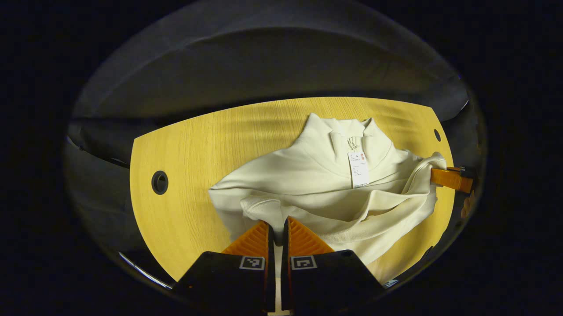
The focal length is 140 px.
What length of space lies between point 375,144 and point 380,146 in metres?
0.013

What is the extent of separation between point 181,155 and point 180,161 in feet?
0.037

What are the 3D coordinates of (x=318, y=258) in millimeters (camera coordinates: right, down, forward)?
(23, 67, 64)

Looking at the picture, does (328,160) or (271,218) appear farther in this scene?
(328,160)

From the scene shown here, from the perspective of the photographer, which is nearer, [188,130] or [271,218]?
[271,218]

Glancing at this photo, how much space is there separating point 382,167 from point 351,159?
2.88 inches

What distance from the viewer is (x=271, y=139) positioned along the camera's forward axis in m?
0.205

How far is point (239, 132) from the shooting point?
0.205 meters

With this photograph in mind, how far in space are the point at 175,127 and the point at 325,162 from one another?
0.277 metres

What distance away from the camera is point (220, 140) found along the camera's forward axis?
20.1cm

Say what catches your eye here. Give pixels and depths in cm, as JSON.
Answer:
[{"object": "garment", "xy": [317, 184], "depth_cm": 19.2}, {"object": "table", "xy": [185, 149], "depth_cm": 19.6}]

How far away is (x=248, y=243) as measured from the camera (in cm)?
9.0

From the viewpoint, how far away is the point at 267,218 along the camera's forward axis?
0.415ft

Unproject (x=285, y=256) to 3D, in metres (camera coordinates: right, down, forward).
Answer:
(0.003, 0.077, 0.078)

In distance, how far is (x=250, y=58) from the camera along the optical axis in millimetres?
118

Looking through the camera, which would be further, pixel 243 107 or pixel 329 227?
pixel 243 107

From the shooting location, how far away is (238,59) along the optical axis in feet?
0.379

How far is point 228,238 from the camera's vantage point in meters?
0.169
